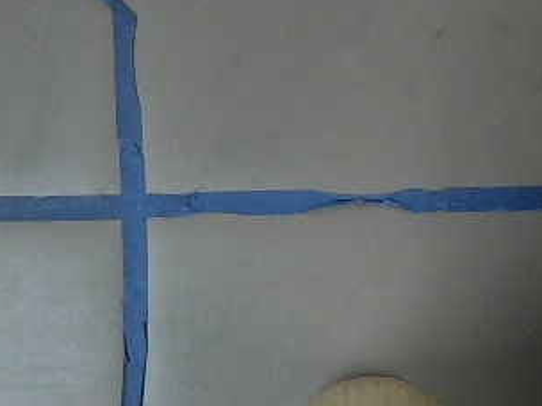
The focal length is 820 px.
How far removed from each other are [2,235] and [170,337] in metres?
0.078

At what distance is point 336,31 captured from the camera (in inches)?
12.67

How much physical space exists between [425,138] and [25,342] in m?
0.180

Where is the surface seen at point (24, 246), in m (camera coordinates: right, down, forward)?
(-0.098, 0.017, 0.346)

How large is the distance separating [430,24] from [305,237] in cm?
9.8

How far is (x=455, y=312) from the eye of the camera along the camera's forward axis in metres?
0.324

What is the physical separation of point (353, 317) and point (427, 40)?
11.4cm

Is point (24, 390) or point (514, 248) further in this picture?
point (24, 390)

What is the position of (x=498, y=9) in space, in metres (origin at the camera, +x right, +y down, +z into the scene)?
(0.089, -0.076, 0.312)

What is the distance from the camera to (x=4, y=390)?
1.153 feet

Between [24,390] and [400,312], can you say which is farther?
[24,390]

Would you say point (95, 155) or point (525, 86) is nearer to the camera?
point (525, 86)

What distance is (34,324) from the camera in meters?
0.348

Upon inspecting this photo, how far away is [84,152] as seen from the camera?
339mm

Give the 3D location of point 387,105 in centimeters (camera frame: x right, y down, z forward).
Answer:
(4.6, -3.8, 32.1)

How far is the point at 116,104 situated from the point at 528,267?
17.6cm

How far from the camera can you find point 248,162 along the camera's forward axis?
13.02 inches

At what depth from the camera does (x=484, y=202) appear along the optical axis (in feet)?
1.047

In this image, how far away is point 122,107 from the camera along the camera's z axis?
0.336m

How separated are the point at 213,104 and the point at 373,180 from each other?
7.0 cm

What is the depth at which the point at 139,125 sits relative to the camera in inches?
13.21
